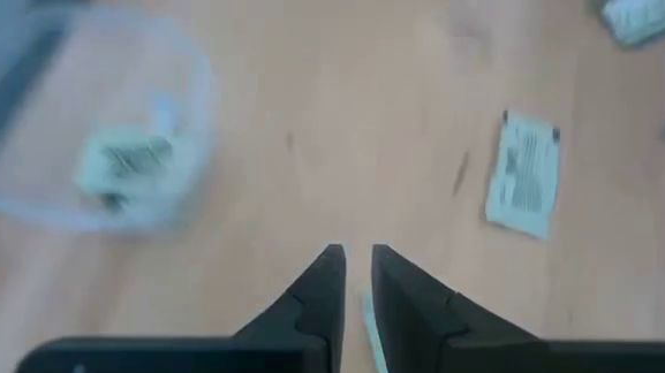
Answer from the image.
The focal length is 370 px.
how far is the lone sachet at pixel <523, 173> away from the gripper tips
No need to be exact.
~13 cm
